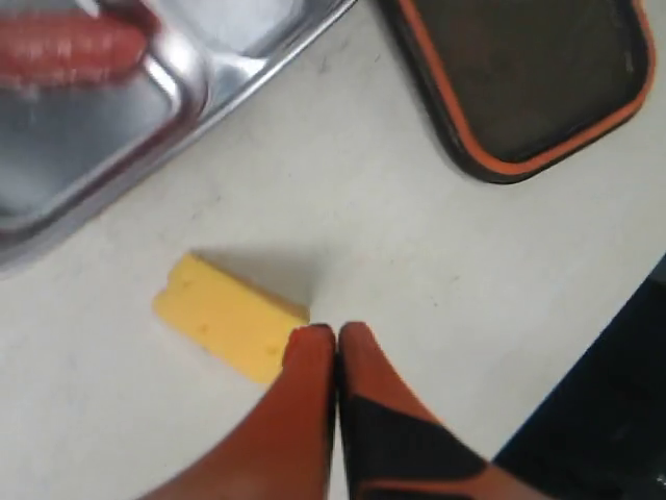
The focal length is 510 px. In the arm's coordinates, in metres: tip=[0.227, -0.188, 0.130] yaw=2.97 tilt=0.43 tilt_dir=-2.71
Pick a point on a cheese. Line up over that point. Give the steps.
Cheese: pixel (241, 323)
Where the gripper would land: (235, 263)
Error right in the picture ≈ -0.003 m
Error up in the picture ≈ -0.021 m
Picture right, in the arm's axes = (cos(yaw), sin(yaw)) = (cos(2.97), sin(2.97)) = (-0.985, 0.171)
Picture up, in the arm's axes = (-sin(yaw), cos(yaw)) = (-0.171, -0.985)
Move = error right * picture right + error up * picture up = -0.003 * (-0.985, 0.171) + (-0.021) * (-0.171, -0.985) = (0.007, 0.020) m
New position = tip + move = (0.227, -0.188) + (0.007, 0.020) = (0.234, -0.168) m
Distance to move = sqrt(0.007^2 + 0.020^2) = 0.021 m
Lined up to begin with (within 0.02 m)? 0.021 >= 0.02, so no
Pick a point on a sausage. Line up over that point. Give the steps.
Sausage: pixel (68, 47)
Where the gripper would land: (235, 263)
Error right in the picture ≈ -0.065 m
Error up in the picture ≈ 0.091 m
Picture right, in the arm's axes = (cos(yaw), sin(yaw)) = (cos(2.97), sin(2.97)) = (-0.985, 0.171)
Picture up, in the arm's axes = (-sin(yaw), cos(yaw)) = (-0.171, -0.985)
Move = error right * picture right + error up * picture up = -0.065 * (-0.985, 0.171) + 0.091 * (-0.171, -0.985) = (0.048, -0.101) m
New position = tip + move = (0.227, -0.188) + (0.048, -0.101) = (0.275, -0.289) m
Distance to move = sqrt(0.048^2 + (-0.101)^2) = 0.112 m
Lined up to begin with (within 0.02 m)? 0.112 >= 0.02, so no
